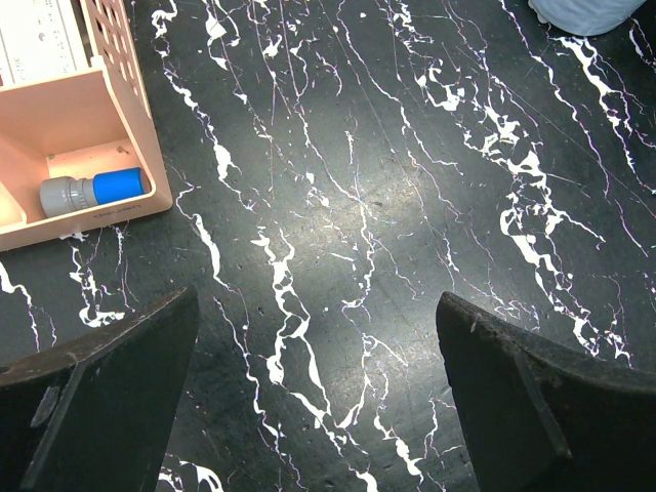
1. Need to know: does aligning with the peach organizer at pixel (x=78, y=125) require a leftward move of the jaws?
yes
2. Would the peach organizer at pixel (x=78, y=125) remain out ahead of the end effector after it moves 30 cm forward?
no
